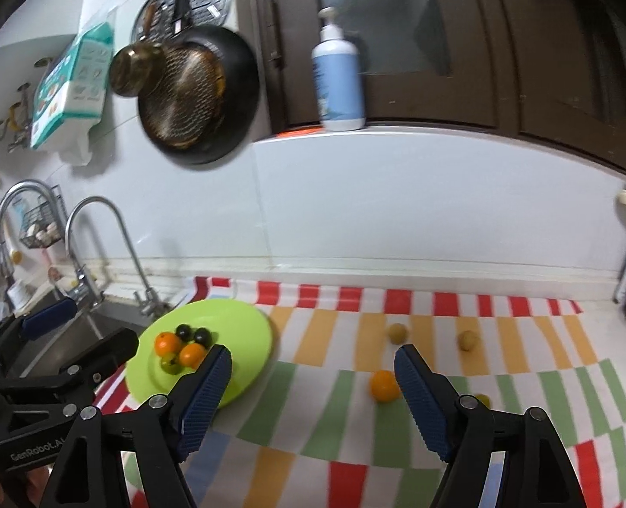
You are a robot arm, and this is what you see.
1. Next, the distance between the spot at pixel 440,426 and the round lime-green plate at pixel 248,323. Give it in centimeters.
32.6
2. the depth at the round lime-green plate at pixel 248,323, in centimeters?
35.8
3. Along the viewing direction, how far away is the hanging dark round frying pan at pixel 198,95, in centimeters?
28.3
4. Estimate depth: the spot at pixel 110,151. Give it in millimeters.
400
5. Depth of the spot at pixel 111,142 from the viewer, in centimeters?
39.0
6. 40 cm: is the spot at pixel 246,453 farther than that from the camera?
Nope
